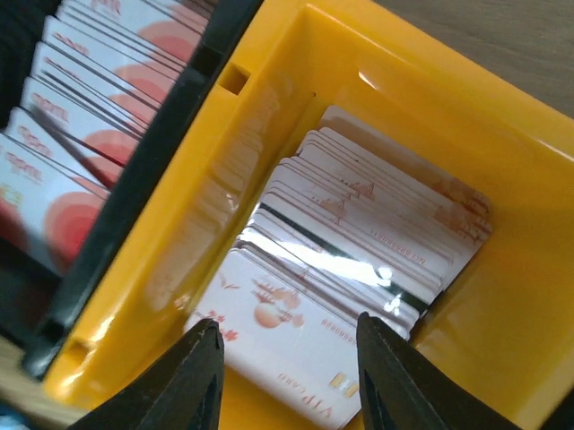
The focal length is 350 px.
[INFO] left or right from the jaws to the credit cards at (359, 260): right
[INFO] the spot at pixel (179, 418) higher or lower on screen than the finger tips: lower
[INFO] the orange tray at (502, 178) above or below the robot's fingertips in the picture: above
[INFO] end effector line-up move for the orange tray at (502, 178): right by 74 mm; up by 30 mm
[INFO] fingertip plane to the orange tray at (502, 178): 42 mm
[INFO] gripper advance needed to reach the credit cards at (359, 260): 56 mm
